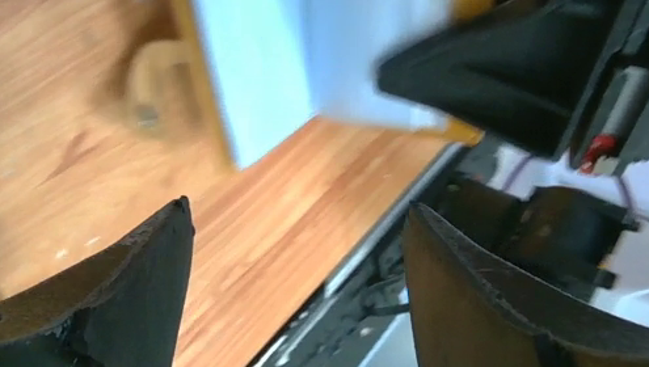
(1) Say the depth of the point at (505, 28). [mm] No need to be exact. Format: JSON
Solution: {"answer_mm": 200}
(2) Estimate how far from the lens the point at (408, 83) is. [mm] No need to be exact. Format: JSON
Solution: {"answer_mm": 236}
(3) Roughly how much farther back than the point at (178, 279) is the point at (273, 43) (mm)? No need to be exact. Format: JSON
Solution: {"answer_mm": 105}
(4) the camera and the point at (95, 209) more than 110 millimeters apart? Format: JSON
Solution: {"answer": true}
(5) The point at (95, 209) to the point at (324, 245), how far (mm)? No need to be exact. Format: JSON
Solution: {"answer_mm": 186}
